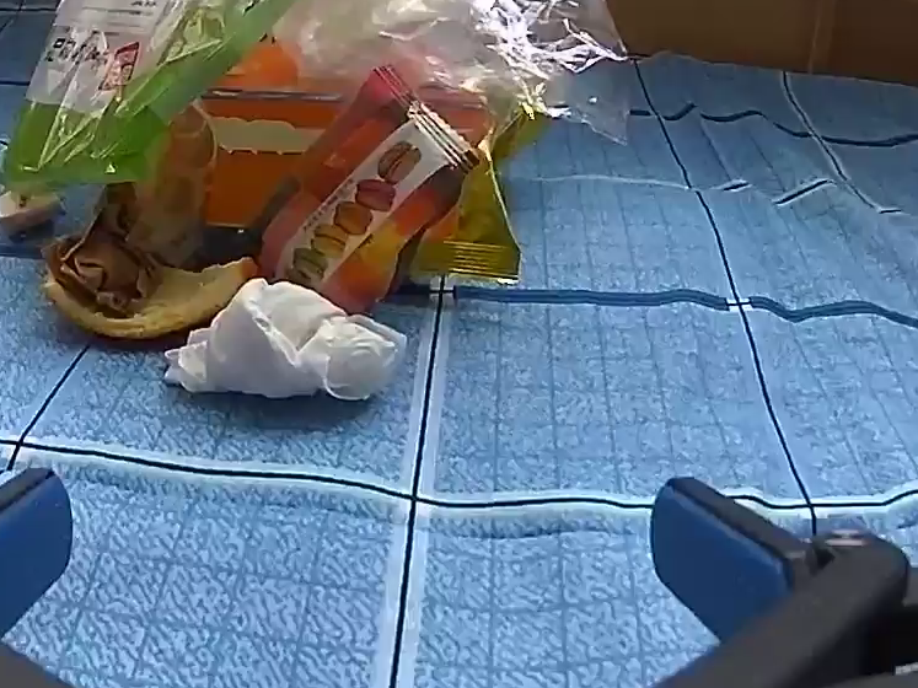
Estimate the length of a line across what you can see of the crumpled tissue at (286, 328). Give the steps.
True size ≈ 3.4 cm
Opposite edges: (282, 398), (290, 283)
Apparent size = √((290 − 282)² + (398 − 283)²) = 115 px
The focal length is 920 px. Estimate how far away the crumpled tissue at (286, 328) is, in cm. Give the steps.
Distance from the camera = focal length × true size ÷ apparent size = 920 × 3.4 ÷ 115 = 27.2 cm
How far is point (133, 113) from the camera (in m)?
0.276
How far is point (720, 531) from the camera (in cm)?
10.6
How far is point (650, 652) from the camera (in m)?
0.185
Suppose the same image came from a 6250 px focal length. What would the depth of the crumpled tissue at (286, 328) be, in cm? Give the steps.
Distance from the camera = focal length × true size ÷ apparent size = 6250 × 3.4 ÷ 115 = 184.8 cm
